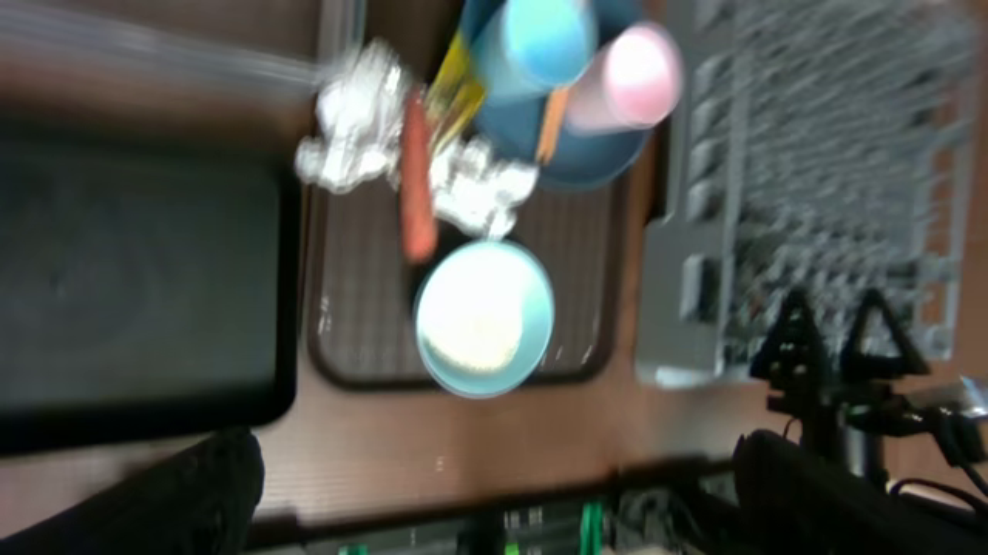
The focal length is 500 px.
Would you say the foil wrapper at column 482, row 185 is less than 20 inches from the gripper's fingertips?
yes
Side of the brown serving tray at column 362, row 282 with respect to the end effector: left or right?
left
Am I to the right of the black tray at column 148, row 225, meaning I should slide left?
yes
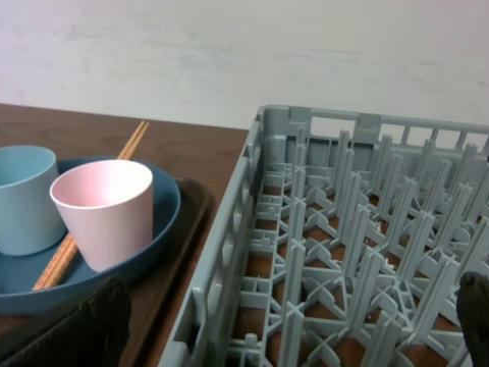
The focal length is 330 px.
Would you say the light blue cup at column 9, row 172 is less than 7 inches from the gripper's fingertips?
no
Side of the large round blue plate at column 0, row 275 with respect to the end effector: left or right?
left
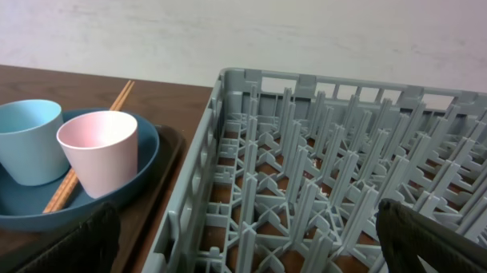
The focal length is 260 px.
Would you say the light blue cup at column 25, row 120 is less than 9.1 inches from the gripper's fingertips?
no
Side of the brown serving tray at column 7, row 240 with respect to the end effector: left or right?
left
